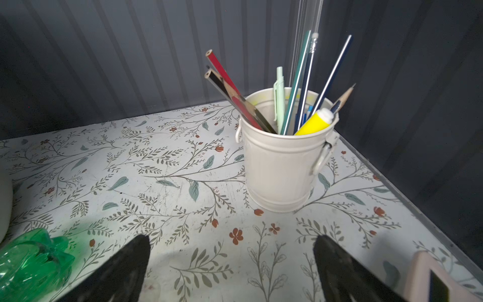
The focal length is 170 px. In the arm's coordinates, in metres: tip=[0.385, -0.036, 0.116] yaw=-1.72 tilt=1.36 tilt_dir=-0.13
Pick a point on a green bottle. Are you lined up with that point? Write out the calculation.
Green bottle: at (36, 263)
Spot straight below the gripper: (239, 296)
Offset right in the image ~ -0.191 m
Offset up in the image ~ 0.020 m
Image right, in the arm's axes = (cos(yaw), sin(yaw)) = (cos(-1.72), sin(-1.72)) = (-0.149, -0.989)
Image up, in the arm's axes = (-sin(yaw), cos(yaw)) = (0.989, -0.149)
Move = offset right * image right + offset up * image up = -0.191 * (-0.149, -0.989) + 0.020 * (0.989, -0.149) = (0.048, 0.186) m
Target = tip + move = (0.385, -0.036) + (0.048, 0.186) = (0.433, 0.150) m
Length of the move = sqrt(0.048**2 + 0.186**2) = 0.192 m
Lined up (within 0.02 m)? 0.192 >= 0.02, so no
